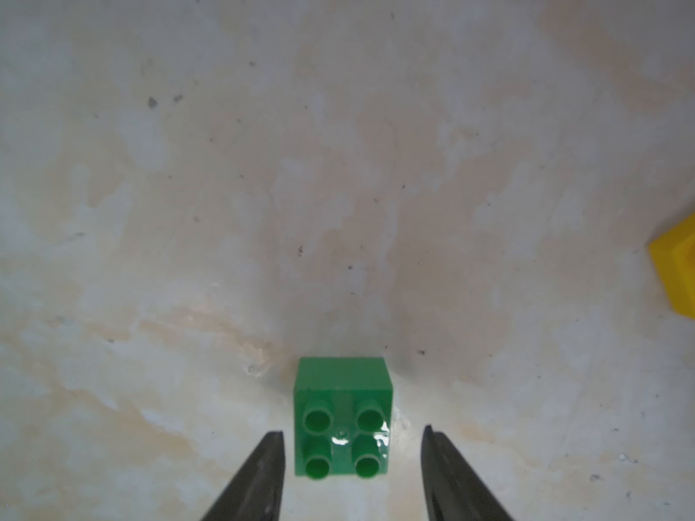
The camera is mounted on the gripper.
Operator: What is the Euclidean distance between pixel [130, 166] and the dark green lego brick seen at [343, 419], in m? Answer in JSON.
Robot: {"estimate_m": 0.099}
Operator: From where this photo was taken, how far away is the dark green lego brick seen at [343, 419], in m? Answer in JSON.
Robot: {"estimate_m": 0.090}
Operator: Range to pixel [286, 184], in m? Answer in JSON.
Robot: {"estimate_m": 0.094}
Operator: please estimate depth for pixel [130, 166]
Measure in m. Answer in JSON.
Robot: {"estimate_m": 0.090}
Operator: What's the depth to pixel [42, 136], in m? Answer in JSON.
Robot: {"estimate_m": 0.087}
